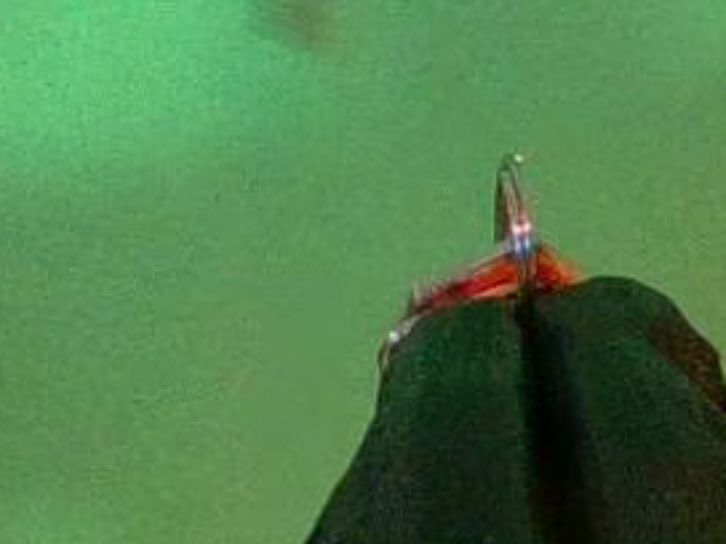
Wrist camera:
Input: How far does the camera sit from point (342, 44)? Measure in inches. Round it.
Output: The camera is 8 inches from point (342, 44).
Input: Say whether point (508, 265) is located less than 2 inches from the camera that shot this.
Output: No.
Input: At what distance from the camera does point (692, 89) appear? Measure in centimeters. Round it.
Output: It's roughly 18 centimeters from the lens.
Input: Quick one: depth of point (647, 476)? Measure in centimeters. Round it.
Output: I'd estimate 7 centimeters.
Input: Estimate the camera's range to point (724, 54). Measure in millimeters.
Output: Approximately 174 millimeters.
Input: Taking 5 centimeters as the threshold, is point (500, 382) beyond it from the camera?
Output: Yes.
